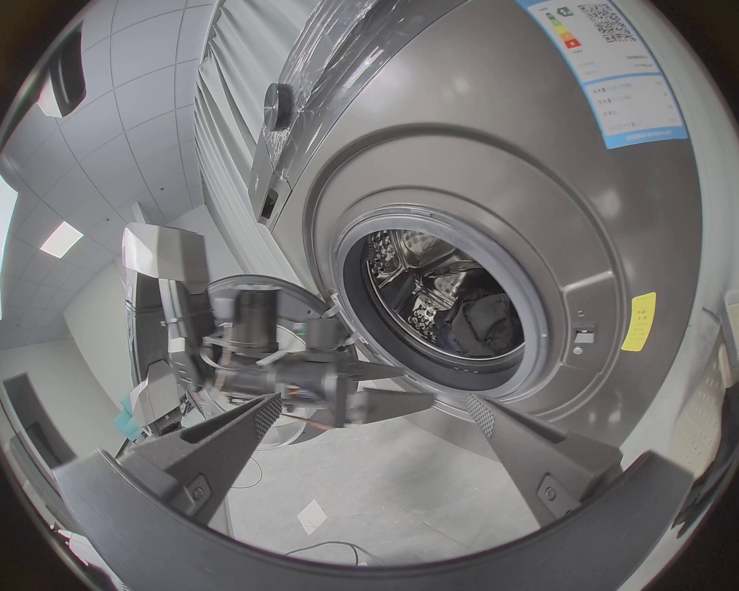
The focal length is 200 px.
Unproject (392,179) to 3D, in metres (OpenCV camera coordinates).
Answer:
(0.020, -0.105, 0.166)

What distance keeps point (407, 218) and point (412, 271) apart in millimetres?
460

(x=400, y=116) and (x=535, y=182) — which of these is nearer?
(x=535, y=182)

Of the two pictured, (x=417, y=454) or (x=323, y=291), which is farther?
(x=417, y=454)

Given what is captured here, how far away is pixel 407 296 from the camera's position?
1.930 ft

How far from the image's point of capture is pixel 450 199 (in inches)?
5.70

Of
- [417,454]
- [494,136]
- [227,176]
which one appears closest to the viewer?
[494,136]

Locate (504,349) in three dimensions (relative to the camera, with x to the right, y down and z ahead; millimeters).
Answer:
(250, 102, 323)

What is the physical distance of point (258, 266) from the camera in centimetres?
189.2

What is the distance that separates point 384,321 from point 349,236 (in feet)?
0.758

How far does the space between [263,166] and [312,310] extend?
10.75 inches

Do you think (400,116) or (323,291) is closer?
(400,116)

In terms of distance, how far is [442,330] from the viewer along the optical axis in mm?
499

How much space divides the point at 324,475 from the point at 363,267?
2.396 ft

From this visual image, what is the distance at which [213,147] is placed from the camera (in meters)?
1.176

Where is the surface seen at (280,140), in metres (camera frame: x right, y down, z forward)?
(-0.113, -0.194, 0.198)

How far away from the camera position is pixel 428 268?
58.3 cm

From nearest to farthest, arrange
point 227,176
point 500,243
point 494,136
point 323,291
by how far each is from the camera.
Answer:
point 494,136 < point 500,243 < point 323,291 < point 227,176

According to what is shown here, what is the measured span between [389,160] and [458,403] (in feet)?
1.234

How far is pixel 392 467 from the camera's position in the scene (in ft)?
1.613

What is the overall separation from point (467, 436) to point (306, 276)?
51.5cm

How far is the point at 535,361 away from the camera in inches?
6.39

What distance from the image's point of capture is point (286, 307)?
370 millimetres
